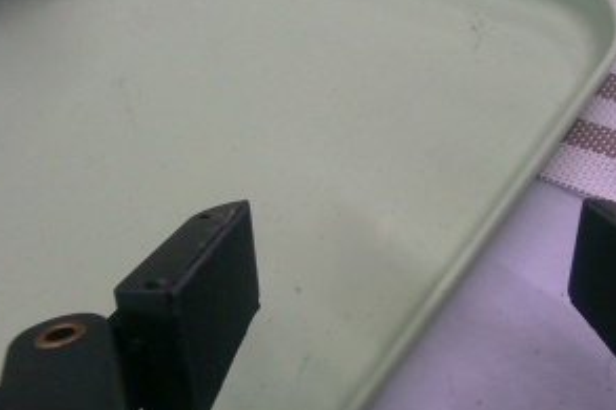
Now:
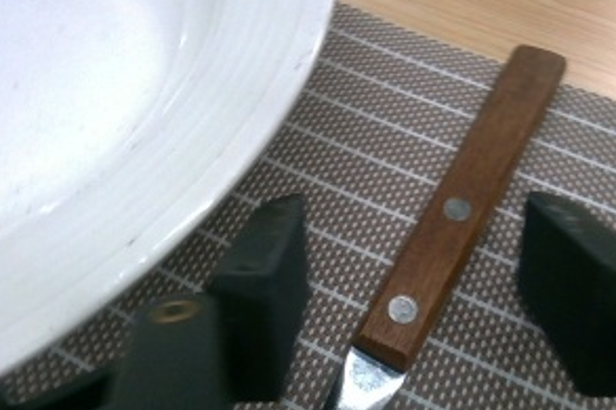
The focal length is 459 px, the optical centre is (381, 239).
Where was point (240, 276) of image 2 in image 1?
on the gripper
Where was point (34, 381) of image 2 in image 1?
out of view
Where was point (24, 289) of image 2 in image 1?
out of view
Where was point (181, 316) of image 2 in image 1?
on the gripper
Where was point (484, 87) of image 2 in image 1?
out of view
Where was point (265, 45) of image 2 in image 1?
out of view
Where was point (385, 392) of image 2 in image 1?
out of view
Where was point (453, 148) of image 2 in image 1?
out of view
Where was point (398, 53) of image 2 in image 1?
out of view
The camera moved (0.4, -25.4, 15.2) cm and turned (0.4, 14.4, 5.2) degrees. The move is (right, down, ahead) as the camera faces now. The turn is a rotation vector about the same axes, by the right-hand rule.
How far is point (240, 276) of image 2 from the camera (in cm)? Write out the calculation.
Same point in image 1: it moves with the camera, so can't triangulate
Depth ≈ 7.0 cm
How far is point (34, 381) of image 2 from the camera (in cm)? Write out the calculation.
Same point in image 1: out of view, so can't triangulate
Depth ≈ 9.7 cm
